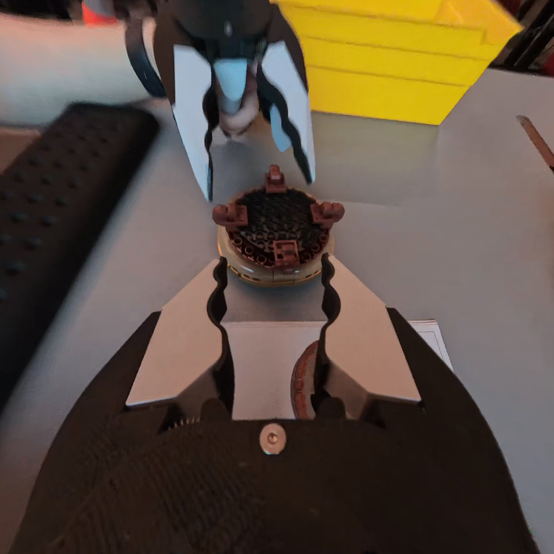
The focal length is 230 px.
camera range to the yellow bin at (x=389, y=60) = 10.4in
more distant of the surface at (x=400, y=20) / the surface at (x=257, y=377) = The surface at (x=400, y=20)
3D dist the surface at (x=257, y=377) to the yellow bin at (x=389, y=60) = 14.3in
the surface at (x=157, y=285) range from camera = 7.4in
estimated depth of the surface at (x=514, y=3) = 89.7in
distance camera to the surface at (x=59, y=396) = 5.9in
